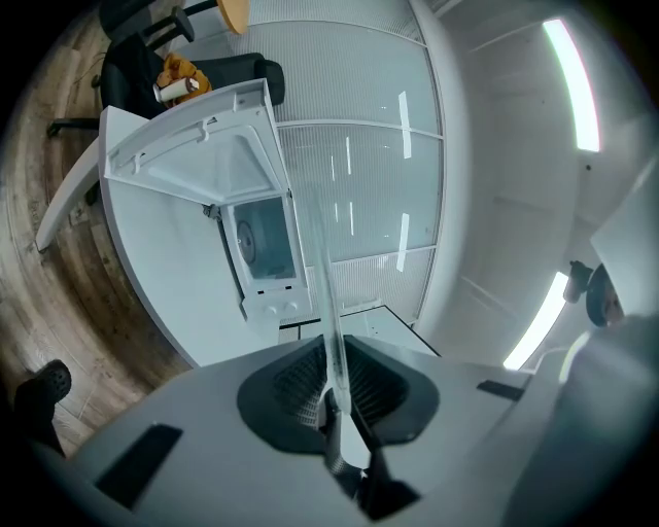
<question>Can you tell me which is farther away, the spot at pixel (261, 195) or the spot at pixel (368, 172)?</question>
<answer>It's the spot at pixel (368, 172).</answer>
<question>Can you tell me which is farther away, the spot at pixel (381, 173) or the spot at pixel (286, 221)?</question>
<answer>It's the spot at pixel (381, 173).</answer>
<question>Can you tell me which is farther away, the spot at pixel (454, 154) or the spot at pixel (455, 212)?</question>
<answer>It's the spot at pixel (455, 212).</answer>
